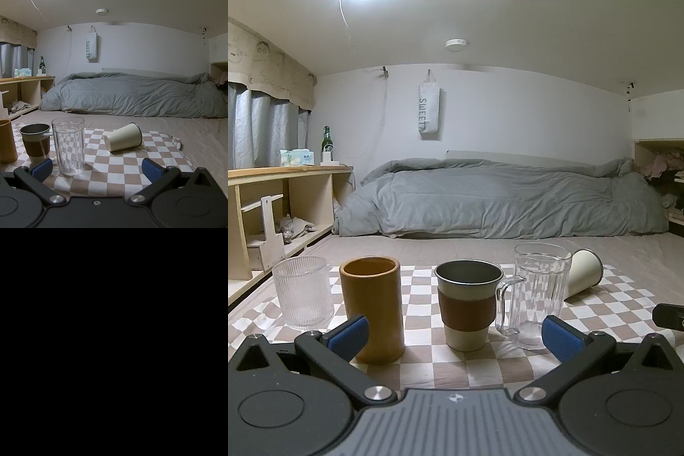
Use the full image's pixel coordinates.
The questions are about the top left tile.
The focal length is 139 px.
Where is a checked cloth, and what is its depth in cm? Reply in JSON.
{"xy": [114, 174], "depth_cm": 32.4}
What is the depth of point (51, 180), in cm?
29.5
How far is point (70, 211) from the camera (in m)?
0.046
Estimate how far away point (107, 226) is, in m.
0.039
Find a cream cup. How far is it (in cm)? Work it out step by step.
Pixel: (123, 138)
Endpoints: (104, 140), (141, 133)
Size in the image = sqrt((141 - 104)^2 + (140 - 133)^2) = 38 px
Physical size: about 12.1 cm
Depth = focal length * physical size / size in the image = 139 * 12.1 / 38 = 44.3 cm
